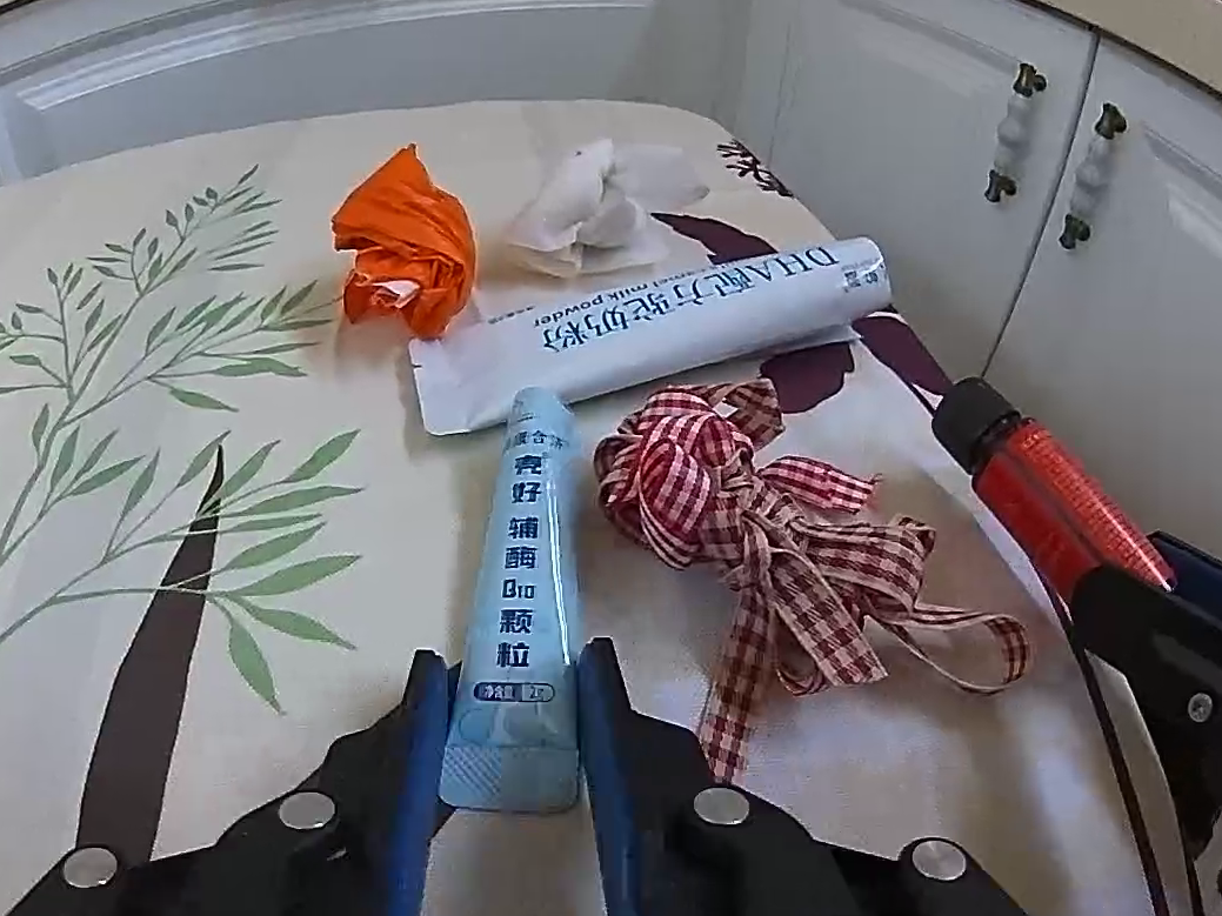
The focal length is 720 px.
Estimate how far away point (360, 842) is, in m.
0.08
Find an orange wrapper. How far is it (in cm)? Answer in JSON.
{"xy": [413, 236], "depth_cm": 18.6}
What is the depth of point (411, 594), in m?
0.14
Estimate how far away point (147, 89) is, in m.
0.49
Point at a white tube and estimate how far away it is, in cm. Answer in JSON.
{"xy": [661, 327], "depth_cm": 17.3}
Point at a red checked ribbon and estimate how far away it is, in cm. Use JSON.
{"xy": [680, 481], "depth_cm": 12.6}
